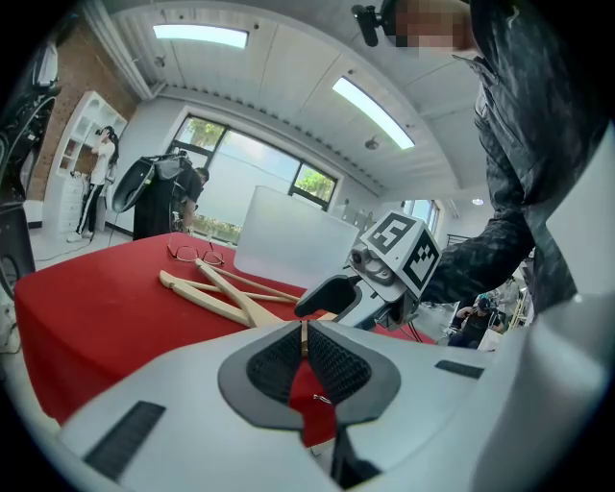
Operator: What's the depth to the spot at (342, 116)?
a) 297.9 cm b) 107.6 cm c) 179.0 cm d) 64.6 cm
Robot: c) 179.0 cm
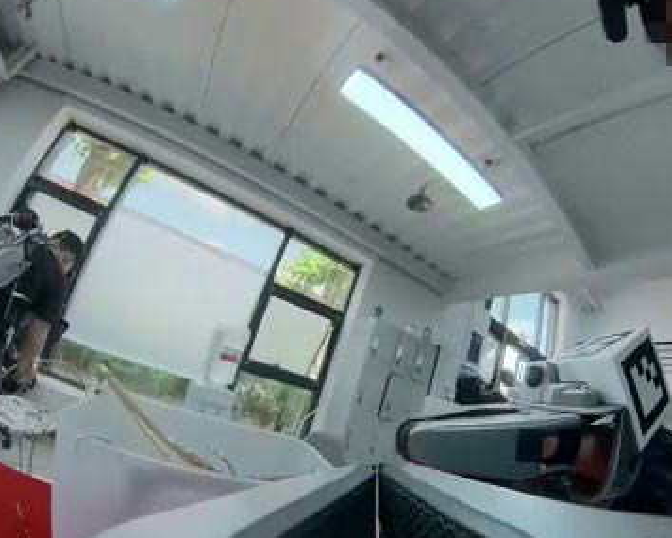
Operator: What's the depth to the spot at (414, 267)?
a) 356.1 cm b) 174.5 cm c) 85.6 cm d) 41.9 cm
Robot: a) 356.1 cm
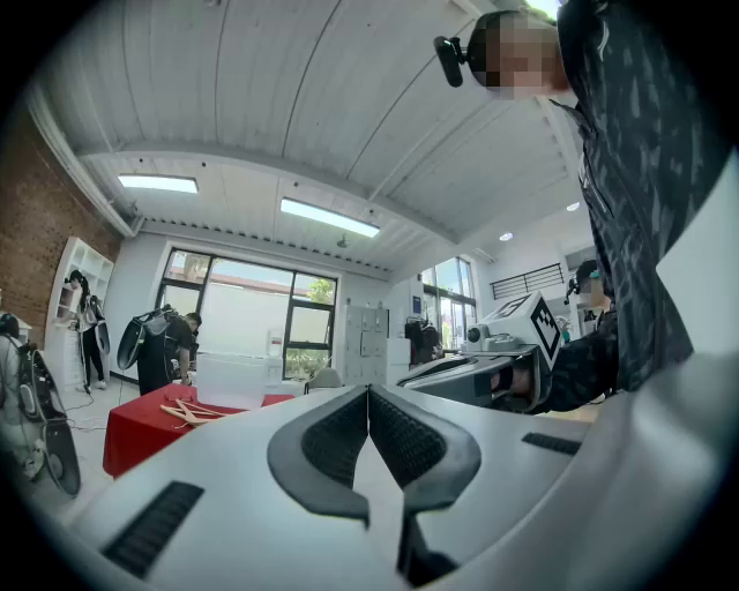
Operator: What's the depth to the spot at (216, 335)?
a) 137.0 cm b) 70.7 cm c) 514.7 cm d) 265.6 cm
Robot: d) 265.6 cm
